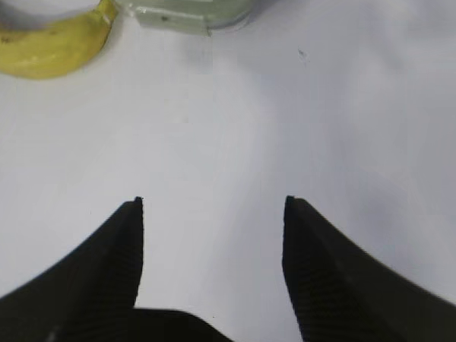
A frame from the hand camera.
[request] Determine which is closer to the fingertips between the lunch box located at (183,0) and the banana located at (42,45).
[reply] The lunch box
